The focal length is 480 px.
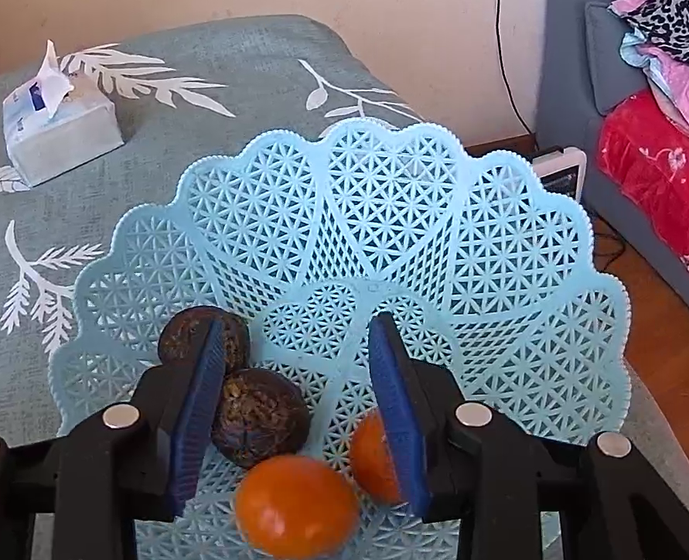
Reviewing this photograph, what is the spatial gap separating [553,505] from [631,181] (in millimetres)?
1337

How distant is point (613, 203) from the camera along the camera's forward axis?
1243mm

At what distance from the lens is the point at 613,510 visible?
0.057 m

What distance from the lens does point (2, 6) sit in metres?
0.773

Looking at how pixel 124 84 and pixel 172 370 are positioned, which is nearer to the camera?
pixel 172 370

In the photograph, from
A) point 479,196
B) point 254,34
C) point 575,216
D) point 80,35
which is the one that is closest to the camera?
point 575,216

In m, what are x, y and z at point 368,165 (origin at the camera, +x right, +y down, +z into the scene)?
(0.013, -0.058, 0.237)

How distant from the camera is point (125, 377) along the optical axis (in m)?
0.181

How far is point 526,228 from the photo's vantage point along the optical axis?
19.8cm

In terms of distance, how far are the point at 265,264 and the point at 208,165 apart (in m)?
0.058

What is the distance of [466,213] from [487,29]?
1.287 metres

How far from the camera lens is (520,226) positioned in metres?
0.201

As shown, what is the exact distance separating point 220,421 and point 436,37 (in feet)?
4.282

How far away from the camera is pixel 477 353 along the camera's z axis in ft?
0.664

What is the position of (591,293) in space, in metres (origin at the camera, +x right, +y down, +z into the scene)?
(0.093, 0.008, 0.162)

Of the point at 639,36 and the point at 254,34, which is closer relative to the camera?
the point at 254,34

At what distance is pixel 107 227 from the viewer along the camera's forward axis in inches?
11.11

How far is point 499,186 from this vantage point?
0.206m

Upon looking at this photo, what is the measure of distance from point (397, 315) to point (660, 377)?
1.083 m

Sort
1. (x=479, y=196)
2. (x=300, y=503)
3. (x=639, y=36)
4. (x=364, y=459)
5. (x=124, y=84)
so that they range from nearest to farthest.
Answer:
(x=300, y=503), (x=364, y=459), (x=479, y=196), (x=124, y=84), (x=639, y=36)

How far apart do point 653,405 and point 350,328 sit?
0.150 metres

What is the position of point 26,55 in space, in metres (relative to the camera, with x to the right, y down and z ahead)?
(-0.778, -0.532, 0.879)
